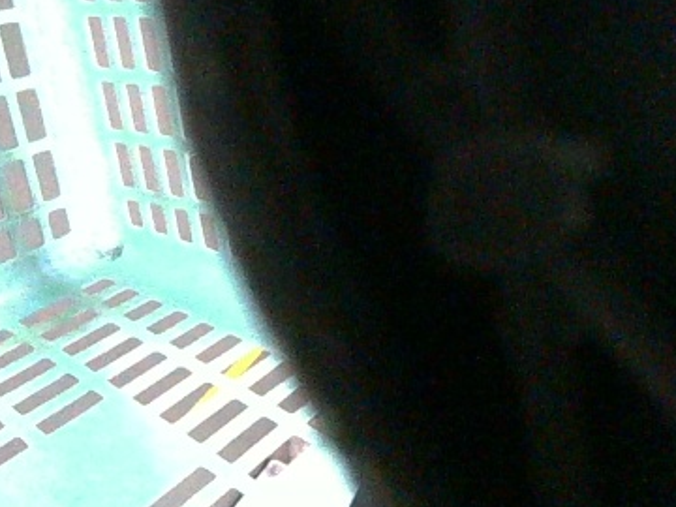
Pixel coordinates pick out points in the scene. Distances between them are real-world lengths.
[request] Find the distance between the point at (102, 350) and the point at (141, 111).
[reply] 0.098 m
[request] Checking: how far is the point at (36, 393) from the point at (156, 258)?
[reply] 0.080 m
[request] whats closer to the camera the point at (173, 483) or the point at (175, 346)
[reply] the point at (173, 483)
